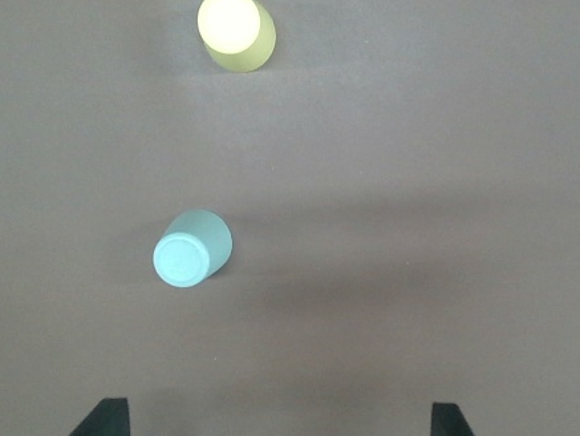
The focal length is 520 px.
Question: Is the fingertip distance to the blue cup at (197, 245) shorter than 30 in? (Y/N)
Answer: Y

